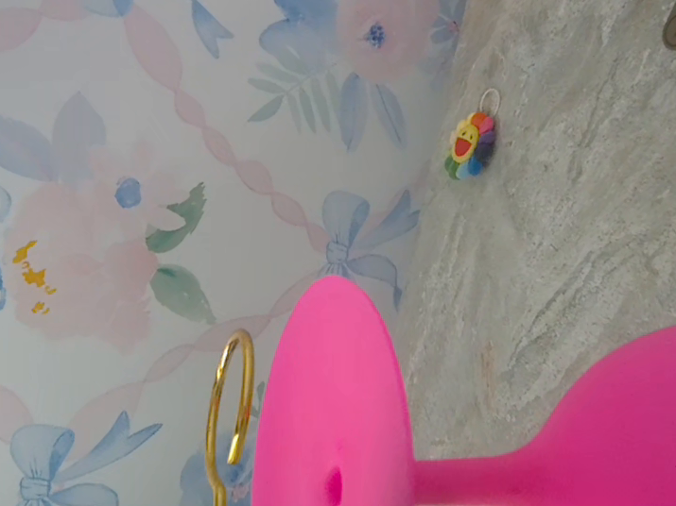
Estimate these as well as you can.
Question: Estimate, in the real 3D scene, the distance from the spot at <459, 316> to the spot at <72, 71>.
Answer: Straight line: 45.3 centimetres.

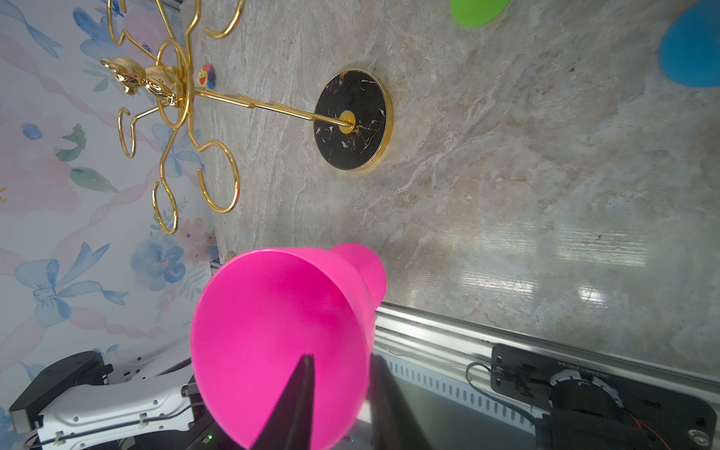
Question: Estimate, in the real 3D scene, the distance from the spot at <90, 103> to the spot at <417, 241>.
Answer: Straight line: 79.7 centimetres.

